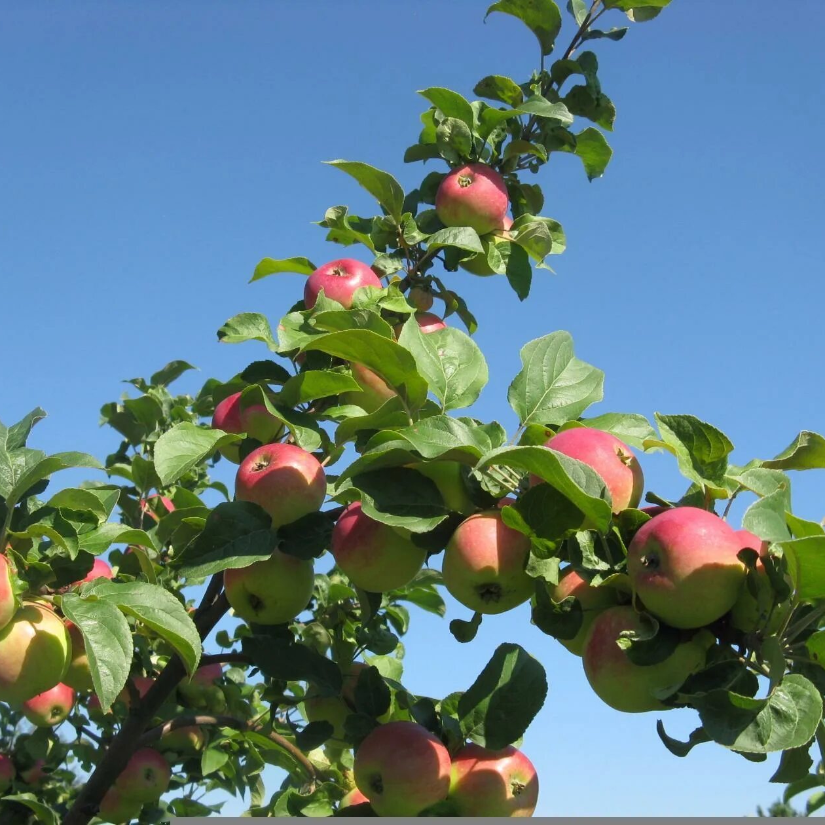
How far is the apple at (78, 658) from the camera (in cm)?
213.5
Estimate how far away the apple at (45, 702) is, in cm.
273.2
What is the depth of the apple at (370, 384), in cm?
218.4
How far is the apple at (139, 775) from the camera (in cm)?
312.9
